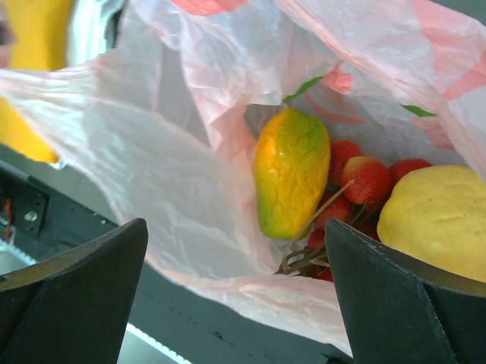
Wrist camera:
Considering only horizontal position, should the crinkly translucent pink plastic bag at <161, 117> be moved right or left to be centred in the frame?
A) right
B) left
A) right
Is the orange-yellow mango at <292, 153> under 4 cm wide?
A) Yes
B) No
B) No
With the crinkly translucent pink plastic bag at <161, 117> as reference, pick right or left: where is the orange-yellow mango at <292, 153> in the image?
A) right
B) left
A) right
